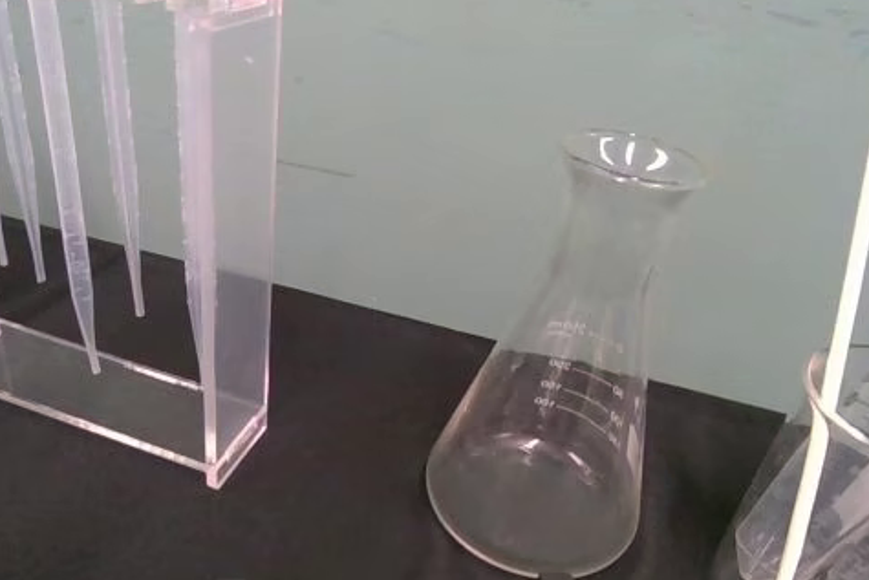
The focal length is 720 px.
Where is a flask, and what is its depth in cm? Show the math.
Location: (553, 430)
Opposite edges: (518, 573), (600, 131)
Size in the image = √((600 − 518)² + (573 − 131)²) = 450 px
Actual size ≈ 15.7 cm
Depth = focal length × actual size / size in the image = 720 × 15.7 / 450 = 25.1 cm
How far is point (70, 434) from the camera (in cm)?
30.8
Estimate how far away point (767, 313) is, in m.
0.583
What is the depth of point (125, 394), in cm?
32.6
